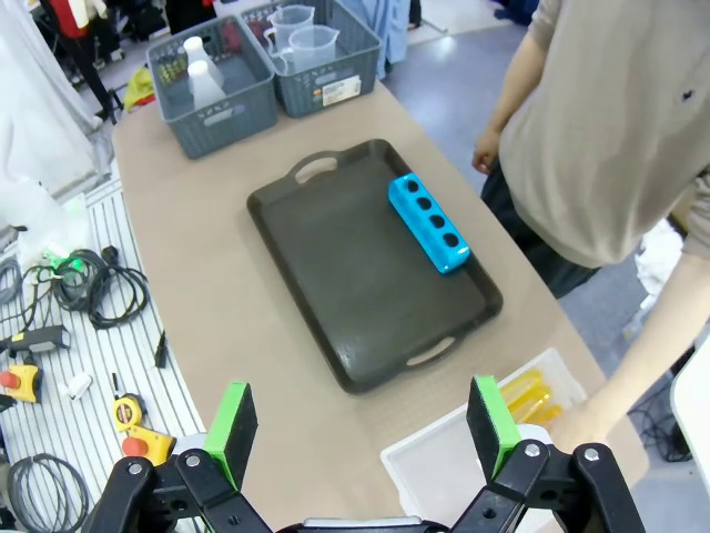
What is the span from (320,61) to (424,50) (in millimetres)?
1834

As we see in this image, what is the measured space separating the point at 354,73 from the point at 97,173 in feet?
5.807

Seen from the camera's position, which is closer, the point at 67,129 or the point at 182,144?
the point at 182,144

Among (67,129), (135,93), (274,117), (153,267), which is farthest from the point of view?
(135,93)

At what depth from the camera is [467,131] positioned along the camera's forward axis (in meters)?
1.953

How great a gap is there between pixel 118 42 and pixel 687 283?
3.255m

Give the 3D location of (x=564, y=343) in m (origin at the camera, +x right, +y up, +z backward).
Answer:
(0.345, -0.115, -0.601)

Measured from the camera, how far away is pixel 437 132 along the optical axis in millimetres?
1945

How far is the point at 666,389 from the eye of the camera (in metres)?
1.383

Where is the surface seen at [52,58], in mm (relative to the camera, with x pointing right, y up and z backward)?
(-1585, 1128, -1448)

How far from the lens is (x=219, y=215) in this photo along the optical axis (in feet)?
2.289

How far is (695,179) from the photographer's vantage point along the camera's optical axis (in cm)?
41.5

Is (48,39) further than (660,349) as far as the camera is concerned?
Yes

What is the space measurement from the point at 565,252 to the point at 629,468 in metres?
0.430

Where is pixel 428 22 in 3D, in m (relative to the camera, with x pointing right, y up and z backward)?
(0.501, 1.725, -2.368)

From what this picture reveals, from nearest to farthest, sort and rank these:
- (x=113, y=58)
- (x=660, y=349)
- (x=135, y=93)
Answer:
(x=660, y=349)
(x=135, y=93)
(x=113, y=58)

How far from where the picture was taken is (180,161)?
0.752 metres

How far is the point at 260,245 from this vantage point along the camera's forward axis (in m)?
0.673

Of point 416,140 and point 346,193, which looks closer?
point 346,193

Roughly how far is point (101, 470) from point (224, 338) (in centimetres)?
42.4

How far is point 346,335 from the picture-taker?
1.991 feet

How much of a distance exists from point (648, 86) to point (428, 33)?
235.0 centimetres

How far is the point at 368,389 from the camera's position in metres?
0.556
